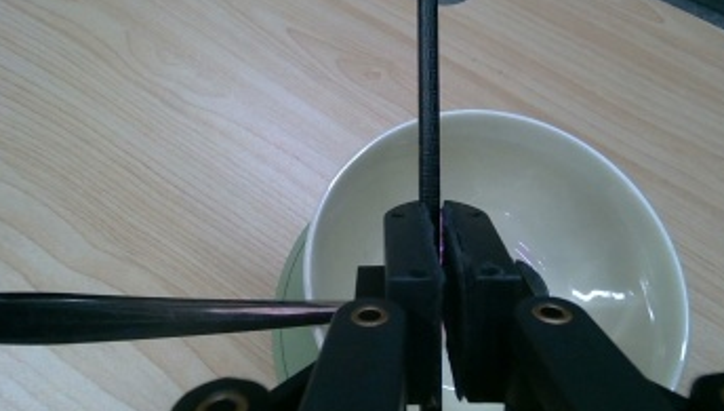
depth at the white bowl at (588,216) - 16.8 cm
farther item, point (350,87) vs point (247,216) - Point (350,87)
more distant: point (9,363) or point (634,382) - Point (9,363)
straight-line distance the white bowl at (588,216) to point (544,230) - 2.0 cm
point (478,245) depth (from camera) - 8.6 cm
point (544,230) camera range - 18.4 cm
